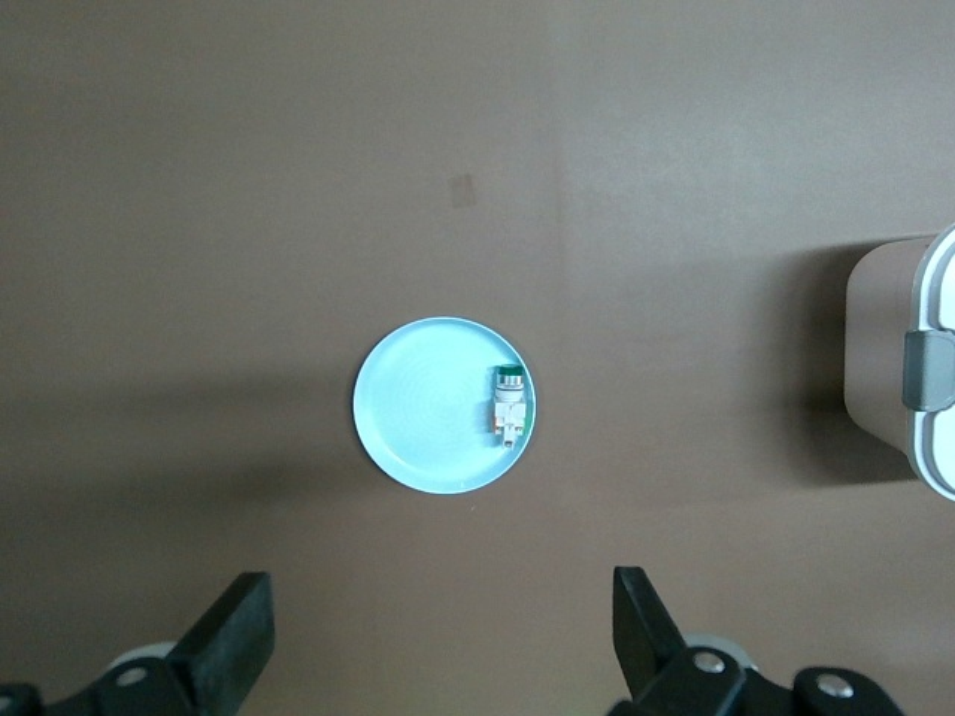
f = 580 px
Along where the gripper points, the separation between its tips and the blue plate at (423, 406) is 17.2 inches.
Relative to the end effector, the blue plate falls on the left.
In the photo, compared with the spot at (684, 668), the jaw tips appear higher.
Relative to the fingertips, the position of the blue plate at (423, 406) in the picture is higher.
